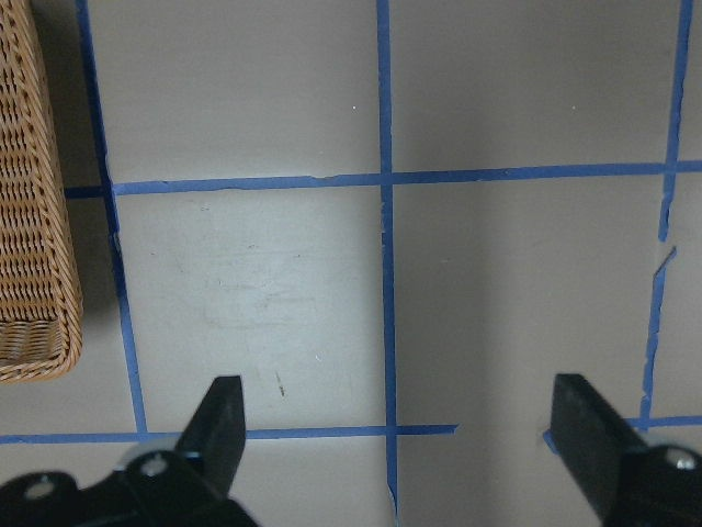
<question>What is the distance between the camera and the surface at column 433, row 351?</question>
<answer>approx. 464 mm</answer>
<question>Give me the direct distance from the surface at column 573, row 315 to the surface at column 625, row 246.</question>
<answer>approx. 74 mm</answer>
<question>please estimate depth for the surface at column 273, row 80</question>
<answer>approx. 411 mm</answer>
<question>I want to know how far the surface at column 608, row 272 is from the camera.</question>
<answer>approx. 445 mm</answer>
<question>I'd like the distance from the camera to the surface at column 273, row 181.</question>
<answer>approx. 430 mm</answer>
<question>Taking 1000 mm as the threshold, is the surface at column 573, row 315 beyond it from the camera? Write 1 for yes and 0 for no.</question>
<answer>0</answer>
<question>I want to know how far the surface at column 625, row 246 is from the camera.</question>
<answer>approx. 439 mm</answer>
